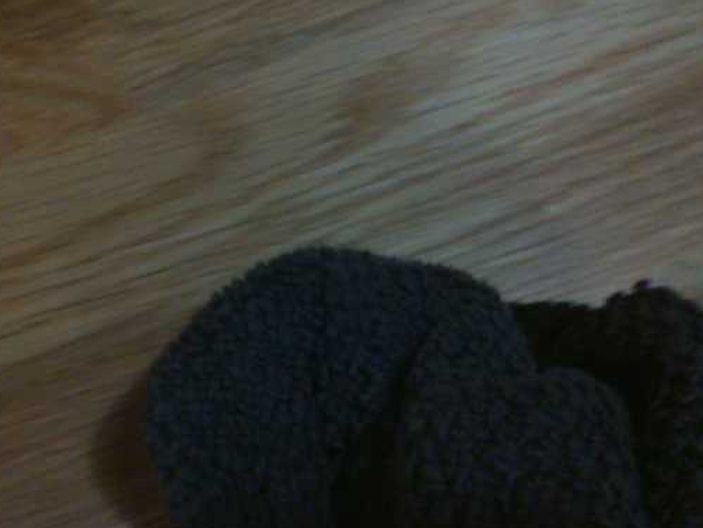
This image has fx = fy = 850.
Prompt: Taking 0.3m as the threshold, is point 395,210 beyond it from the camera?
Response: No

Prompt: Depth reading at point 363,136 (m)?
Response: 0.232

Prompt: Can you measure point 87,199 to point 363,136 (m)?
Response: 0.076

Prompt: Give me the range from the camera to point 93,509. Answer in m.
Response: 0.204

